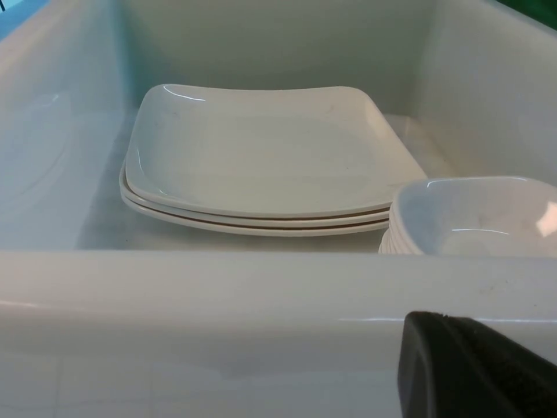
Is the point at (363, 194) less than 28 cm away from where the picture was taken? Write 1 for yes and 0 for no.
0
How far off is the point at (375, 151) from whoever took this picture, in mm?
Around 458 mm.
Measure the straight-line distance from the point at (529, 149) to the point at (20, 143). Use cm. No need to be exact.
Approximately 34 cm.
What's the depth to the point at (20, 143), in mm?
The camera is 292 mm from the point at (20, 143).
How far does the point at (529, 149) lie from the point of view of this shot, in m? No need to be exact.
Looks like 0.39 m.
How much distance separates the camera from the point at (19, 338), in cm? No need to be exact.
Looks like 12 cm.
